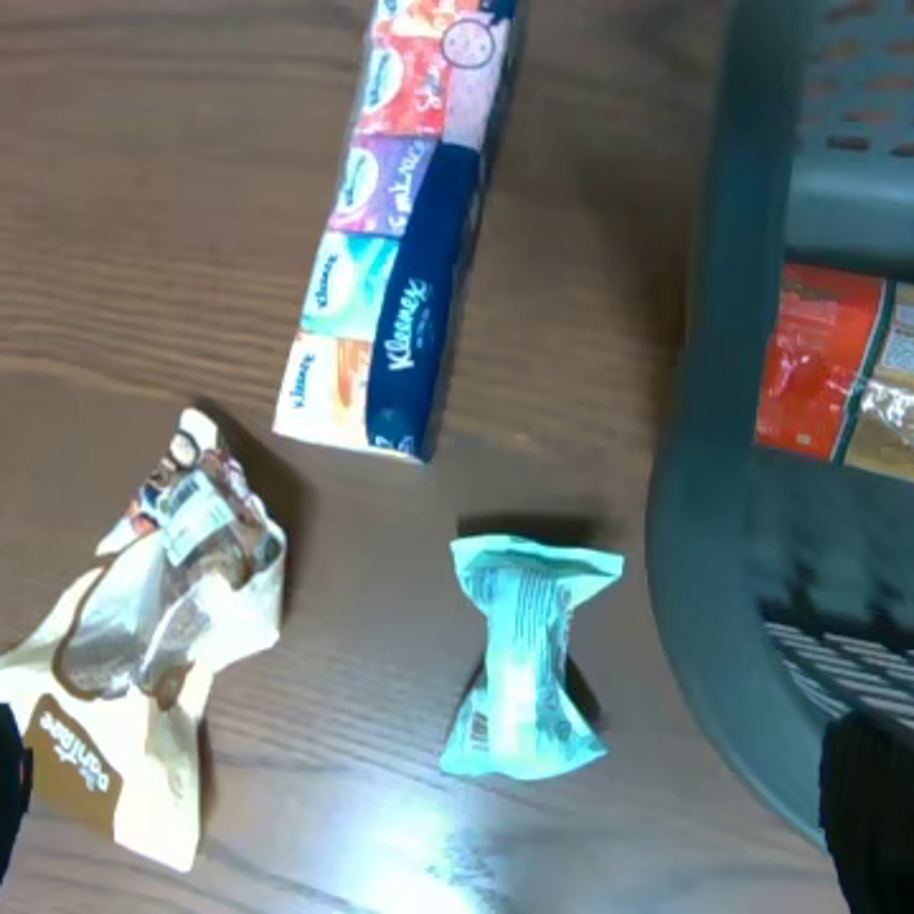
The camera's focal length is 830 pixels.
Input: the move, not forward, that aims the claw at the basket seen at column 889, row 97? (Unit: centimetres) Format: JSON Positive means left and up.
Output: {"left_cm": -20.1, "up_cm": 5.7}
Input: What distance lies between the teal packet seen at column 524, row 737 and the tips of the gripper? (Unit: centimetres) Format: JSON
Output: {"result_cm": 31.0}
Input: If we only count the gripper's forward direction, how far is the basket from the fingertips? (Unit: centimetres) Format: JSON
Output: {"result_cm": 31.2}
